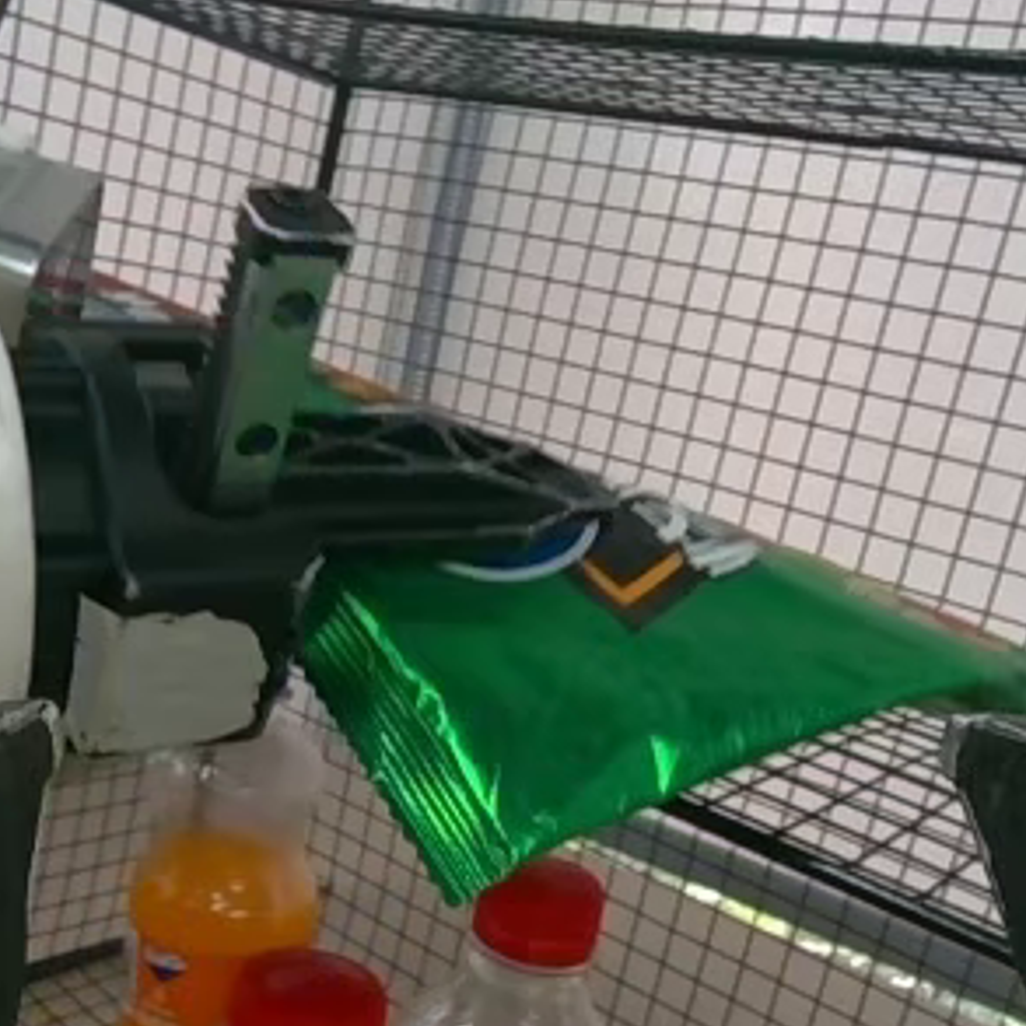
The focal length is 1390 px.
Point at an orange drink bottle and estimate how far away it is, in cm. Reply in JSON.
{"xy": [215, 929], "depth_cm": 38.4}
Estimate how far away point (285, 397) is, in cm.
17.5
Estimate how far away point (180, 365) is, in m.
0.19
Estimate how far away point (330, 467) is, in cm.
19.6
